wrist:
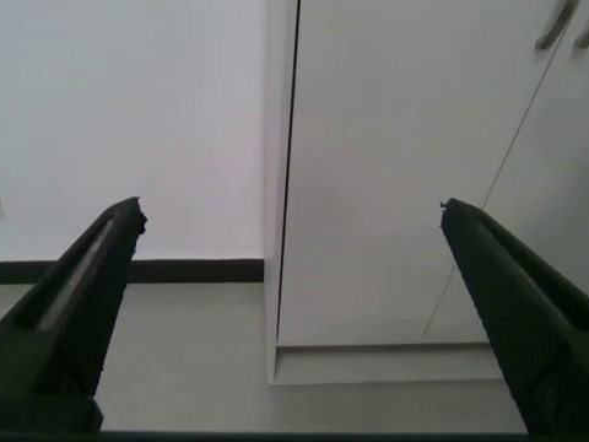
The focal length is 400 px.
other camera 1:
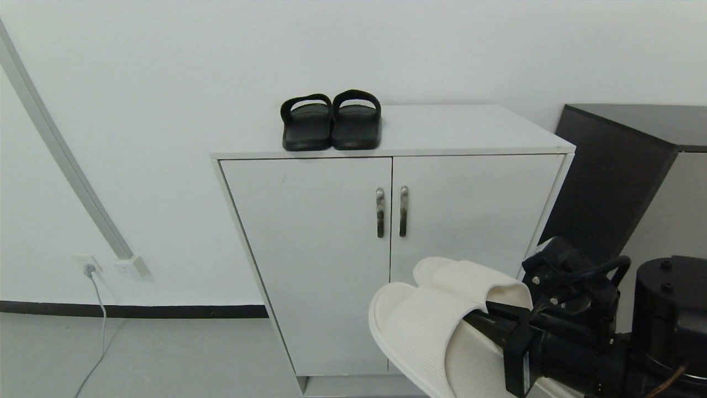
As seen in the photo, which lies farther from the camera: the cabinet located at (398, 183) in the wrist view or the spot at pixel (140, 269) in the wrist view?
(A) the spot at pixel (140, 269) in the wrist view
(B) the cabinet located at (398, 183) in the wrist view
(A) the spot at pixel (140, 269) in the wrist view
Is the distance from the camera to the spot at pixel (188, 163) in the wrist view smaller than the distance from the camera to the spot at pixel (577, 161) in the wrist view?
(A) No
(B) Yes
(A) No
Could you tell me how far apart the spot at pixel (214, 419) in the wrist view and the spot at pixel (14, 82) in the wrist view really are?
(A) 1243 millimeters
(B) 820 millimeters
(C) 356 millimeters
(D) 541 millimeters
(D) 541 millimeters
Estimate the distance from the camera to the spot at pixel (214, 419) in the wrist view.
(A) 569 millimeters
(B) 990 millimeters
(A) 569 millimeters
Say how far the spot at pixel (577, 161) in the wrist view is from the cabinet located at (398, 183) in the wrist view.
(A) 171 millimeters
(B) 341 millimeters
(A) 171 millimeters
